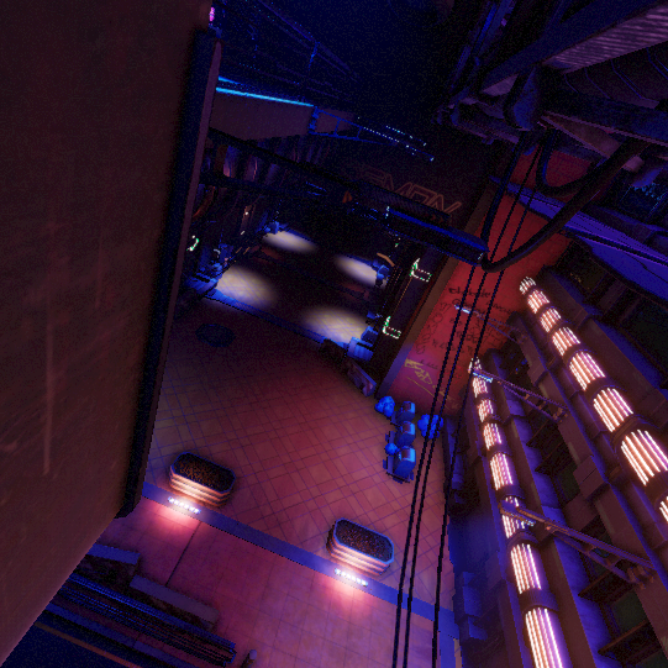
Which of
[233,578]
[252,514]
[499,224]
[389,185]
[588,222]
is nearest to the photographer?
[588,222]

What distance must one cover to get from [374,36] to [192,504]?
792 inches

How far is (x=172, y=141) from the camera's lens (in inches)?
53.3

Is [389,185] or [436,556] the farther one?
[389,185]

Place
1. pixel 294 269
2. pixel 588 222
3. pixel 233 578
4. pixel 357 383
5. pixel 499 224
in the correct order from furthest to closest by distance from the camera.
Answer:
pixel 294 269
pixel 357 383
pixel 499 224
pixel 233 578
pixel 588 222

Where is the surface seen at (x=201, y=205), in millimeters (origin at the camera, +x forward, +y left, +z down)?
(6509, 2234, -2189)

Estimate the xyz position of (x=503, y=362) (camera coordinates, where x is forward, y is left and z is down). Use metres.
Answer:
(18.45, -7.77, 1.23)

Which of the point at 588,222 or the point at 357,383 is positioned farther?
the point at 357,383

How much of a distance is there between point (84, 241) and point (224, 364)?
19.9m

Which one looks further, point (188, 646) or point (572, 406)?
point (572, 406)

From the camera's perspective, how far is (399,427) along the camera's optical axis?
66.5ft

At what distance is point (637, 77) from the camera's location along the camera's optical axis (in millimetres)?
2582

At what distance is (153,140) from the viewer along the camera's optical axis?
125 cm

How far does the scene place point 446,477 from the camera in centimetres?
1933

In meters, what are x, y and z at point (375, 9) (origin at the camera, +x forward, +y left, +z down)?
(16.03, -1.79, -13.86)

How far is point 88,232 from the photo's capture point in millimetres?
1141

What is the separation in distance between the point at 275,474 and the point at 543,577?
9.49m

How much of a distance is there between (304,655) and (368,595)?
2.83m

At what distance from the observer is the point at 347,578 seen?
13.9 m

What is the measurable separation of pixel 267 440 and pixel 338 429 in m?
3.78

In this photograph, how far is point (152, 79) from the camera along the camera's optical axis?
1.12 metres

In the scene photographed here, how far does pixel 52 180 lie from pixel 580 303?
16404mm

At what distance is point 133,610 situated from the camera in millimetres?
10464
